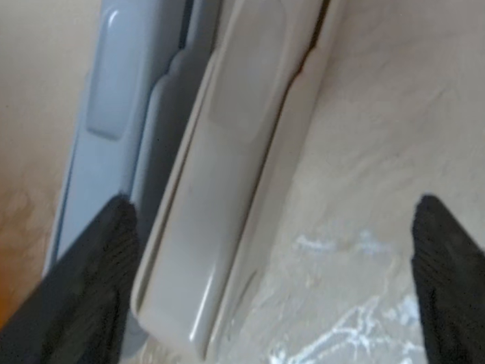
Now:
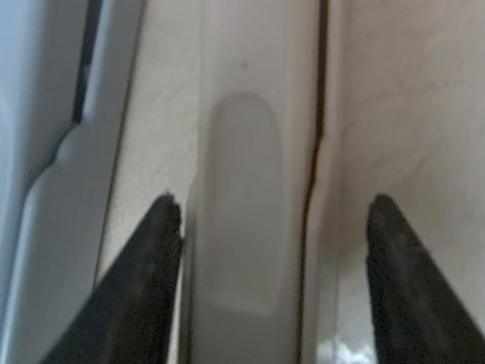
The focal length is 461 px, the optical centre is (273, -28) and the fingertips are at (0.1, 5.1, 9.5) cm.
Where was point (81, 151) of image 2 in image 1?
[184, 69]
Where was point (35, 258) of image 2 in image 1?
[155, 143]
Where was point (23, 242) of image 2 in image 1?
[147, 130]
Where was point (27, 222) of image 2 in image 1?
[150, 115]
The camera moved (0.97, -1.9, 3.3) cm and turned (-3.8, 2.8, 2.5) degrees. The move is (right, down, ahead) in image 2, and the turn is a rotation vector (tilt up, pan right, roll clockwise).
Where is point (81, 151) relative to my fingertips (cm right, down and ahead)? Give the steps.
In image 1: (184, 69)
Lens distortion: small
With the camera's turn undone = (184, 69) rotated by (3.8, -2.8, -2.5) degrees = (165, 43)
Parallax in y = 43 - 151 = -108 px
Pixels from centre = 43 - (-28) = 71 px
Depth = (focal length * move down - pixels from centre * move ahead) / parallax = (461 * (-1.9) - 71 * 3.3) / (-108) = (-875.9 - 234.3) / (-108) = -1110.2 / (-108) = 10.3 cm
Right of the camera ≈ -4.3 cm
Down from the camera ≈ 3.7 cm
From the fingertips = (right, down, depth) - fingertips = (-4.3, 3.7, 10.3) - (0.1, 5.1, 9.5) = (-4.4, -1.4, 0.8) cm
Would the fingertips close on that exact spot? maybe
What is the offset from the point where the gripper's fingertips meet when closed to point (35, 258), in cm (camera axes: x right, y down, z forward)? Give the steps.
In image 1: (155, 143)
Lens distortion: small
With the camera's turn undone = (155, 143) rotated by (3.8, -2.8, -2.5) degrees = (141, 116)
Parallax in y = 116 - 258 = -142 px
Pixels from centre = 116 - (-28) = 144 px
Depth = (focal length * move down - pixels from centre * move ahead) / parallax = (461 * (-1.9) - 144 * 3.3) / (-142) = (-875.9 - 475.2) / (-142) = -1351.1 / (-142) = 9.5 cm
Right of the camera ≈ -4.9 cm
Down from the camera ≈ 5.5 cm
From the fingertips = (right, down, depth) - fingertips = (-4.9, 5.5, 9.5) - (0.1, 5.1, 9.5) = (-5.0, 0.4, 0.0) cm
Would the fingertips close on that exact spot? maybe
